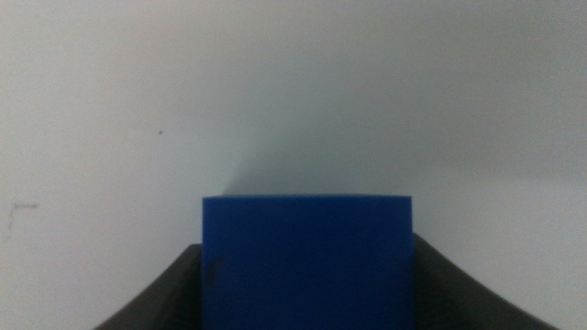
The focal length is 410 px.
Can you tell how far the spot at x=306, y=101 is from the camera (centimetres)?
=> 16.5 cm
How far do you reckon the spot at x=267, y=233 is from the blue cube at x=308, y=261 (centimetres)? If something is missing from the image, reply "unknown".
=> 1.3 cm
